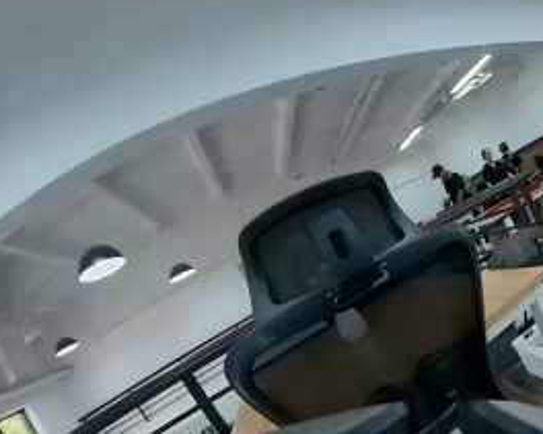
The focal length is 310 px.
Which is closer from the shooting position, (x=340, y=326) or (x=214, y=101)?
(x=340, y=326)

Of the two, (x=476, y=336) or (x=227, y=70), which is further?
(x=227, y=70)

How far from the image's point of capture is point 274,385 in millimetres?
506

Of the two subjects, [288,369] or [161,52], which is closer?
[288,369]

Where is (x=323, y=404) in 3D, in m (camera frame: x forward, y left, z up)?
(0.520, -0.070, -0.340)

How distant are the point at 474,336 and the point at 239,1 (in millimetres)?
2377

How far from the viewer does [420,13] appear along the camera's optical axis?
6.724ft

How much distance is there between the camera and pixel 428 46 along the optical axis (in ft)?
6.550

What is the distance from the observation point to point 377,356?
0.526 m

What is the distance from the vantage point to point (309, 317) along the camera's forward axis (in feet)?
1.579

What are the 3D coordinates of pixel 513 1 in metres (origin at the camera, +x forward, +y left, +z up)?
(2.125, -2.095, 2.302)

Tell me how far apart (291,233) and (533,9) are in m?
3.712

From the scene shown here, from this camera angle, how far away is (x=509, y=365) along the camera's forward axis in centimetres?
128.4

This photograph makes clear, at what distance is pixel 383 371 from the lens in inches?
20.90

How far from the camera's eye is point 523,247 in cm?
142.8

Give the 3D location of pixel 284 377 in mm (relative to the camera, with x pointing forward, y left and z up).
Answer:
(506, -6, -266)

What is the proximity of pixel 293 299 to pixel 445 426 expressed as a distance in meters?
0.370

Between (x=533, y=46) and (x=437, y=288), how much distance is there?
3.324 metres

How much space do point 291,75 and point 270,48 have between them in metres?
0.235

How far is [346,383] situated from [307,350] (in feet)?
0.358

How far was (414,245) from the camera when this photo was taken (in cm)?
48.8
